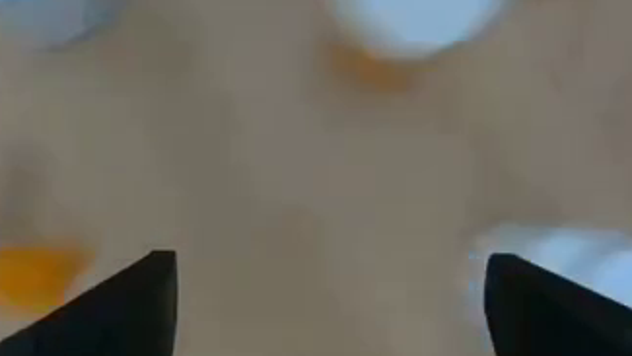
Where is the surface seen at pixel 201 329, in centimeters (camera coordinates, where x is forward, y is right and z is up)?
(24.1, -4.5, -5.9)

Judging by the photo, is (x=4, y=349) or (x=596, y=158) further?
(x=596, y=158)

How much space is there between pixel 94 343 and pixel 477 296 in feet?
0.660

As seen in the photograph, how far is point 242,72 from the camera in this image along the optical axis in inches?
9.69

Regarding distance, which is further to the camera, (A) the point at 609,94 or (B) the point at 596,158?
(A) the point at 609,94

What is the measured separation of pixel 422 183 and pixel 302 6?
3.32 inches

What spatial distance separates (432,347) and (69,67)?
179 millimetres

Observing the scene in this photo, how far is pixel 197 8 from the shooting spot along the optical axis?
9.69 inches

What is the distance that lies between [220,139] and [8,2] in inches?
3.52

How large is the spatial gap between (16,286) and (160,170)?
0.163 metres

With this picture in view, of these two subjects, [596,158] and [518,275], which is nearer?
[518,275]

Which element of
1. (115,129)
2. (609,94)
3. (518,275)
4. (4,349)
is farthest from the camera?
(609,94)

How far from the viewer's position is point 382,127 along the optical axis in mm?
249

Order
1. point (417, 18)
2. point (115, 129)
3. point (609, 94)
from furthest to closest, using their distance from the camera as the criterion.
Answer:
point (609, 94) → point (115, 129) → point (417, 18)

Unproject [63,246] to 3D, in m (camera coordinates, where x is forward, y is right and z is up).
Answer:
(0.381, -0.157, -0.042)

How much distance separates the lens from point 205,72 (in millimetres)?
245

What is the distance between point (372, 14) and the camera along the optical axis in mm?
181

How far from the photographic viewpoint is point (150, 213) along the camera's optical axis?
0.242 meters

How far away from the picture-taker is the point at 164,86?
0.800 feet

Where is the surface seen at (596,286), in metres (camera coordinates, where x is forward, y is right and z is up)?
(0.168, 0.073, -0.029)

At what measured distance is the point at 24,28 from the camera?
0.702 feet

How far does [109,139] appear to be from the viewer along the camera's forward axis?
24.2 cm

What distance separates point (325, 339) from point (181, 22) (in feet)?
0.446
